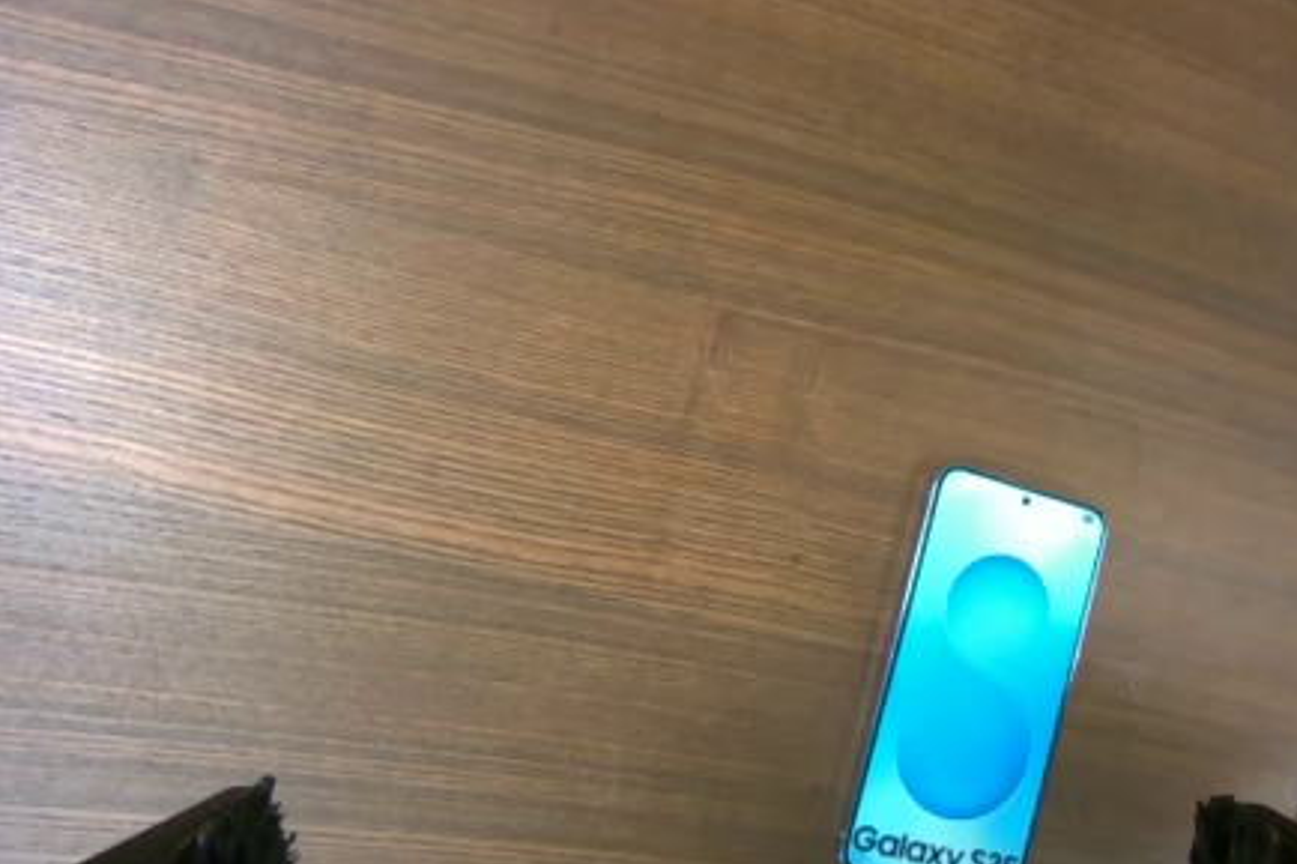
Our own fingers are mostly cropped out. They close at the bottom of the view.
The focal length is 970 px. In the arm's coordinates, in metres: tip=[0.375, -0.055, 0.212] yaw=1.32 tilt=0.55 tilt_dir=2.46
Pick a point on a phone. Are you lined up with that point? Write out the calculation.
Phone: pixel (1005, 572)
Going straight down, the gripper lands at: (582, 633)
Offset right in the picture ~ 0.148 m
Offset up in the picture ~ 0.019 m
Picture right, in the arm's axes = (cos(yaw), sin(yaw)) = (cos(1.32), sin(1.32)) = (0.248, 0.969)
Picture up, in the arm's axes = (-sin(yaw), cos(yaw)) = (-0.969, 0.248)
Move = offset right * picture right + offset up * picture up = 0.148 * (0.248, 0.969) + 0.019 * (-0.969, 0.248) = (0.018, 0.148) m
Goal = tip + move = (0.375, -0.055) + (0.018, 0.148) = (0.393, 0.093) m
Length of the move = sqrt(0.018**2 + 0.148**2) = 0.149 m
Lined up (within 0.02 m)? 0.149 >= 0.02, so no
